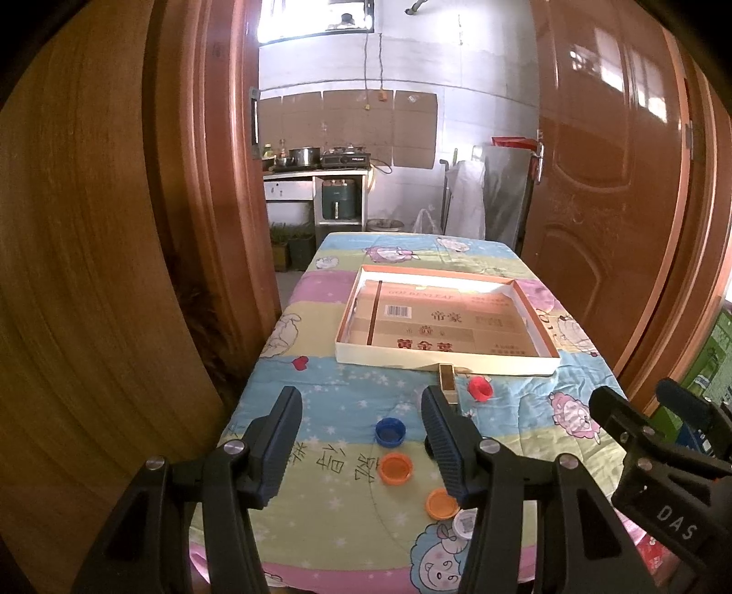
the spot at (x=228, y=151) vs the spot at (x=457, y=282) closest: The spot at (x=228, y=151)
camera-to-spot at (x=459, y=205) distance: 148 cm
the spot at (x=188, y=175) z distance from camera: 21 cm
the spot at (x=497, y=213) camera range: 160 cm
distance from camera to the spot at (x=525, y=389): 30 cm
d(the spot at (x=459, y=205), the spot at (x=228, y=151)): 151 cm
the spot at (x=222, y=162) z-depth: 24 cm
